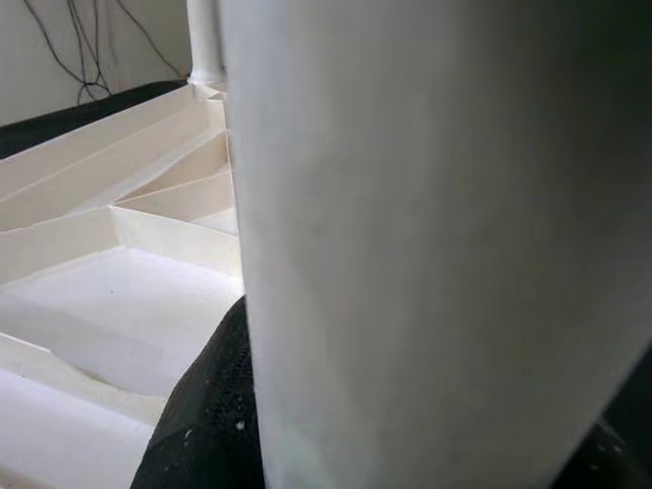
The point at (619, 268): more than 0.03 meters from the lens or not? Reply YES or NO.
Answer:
YES.
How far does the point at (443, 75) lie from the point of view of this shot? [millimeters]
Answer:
The depth is 38 millimeters.
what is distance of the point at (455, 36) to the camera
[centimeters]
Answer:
The camera is 3.8 centimeters from the point at (455, 36).
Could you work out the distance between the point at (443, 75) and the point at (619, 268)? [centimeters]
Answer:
Somewhere around 3.1 centimeters.
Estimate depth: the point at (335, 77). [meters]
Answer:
0.039 meters, roughly.
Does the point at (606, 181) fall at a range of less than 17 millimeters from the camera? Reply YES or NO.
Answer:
NO.
